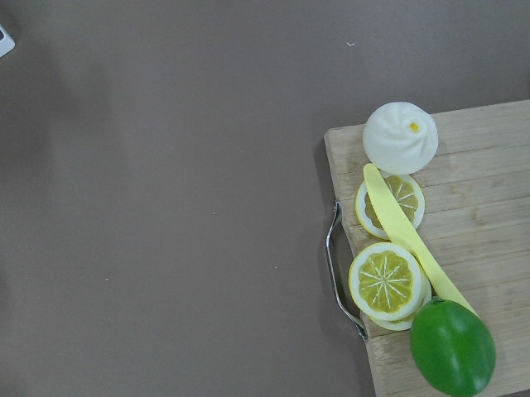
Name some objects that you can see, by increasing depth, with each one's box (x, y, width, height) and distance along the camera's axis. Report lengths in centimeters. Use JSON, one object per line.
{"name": "green lime", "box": [411, 299, 85, 98], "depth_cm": 26.0}
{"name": "white plastic object", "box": [363, 102, 75, 73], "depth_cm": 29.4}
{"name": "lemon slice", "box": [349, 242, 75, 79], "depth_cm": 29.8}
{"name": "lemon slice", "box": [370, 273, 62, 58], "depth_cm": 30.0}
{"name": "yellow plastic knife", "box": [364, 163, 112, 151], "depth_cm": 31.2}
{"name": "lemon slice", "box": [355, 171, 70, 69], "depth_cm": 32.2}
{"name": "wooden cutting board", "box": [325, 101, 205, 296], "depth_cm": 32.8}
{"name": "white plastic object", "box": [0, 25, 15, 32], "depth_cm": 33.2}

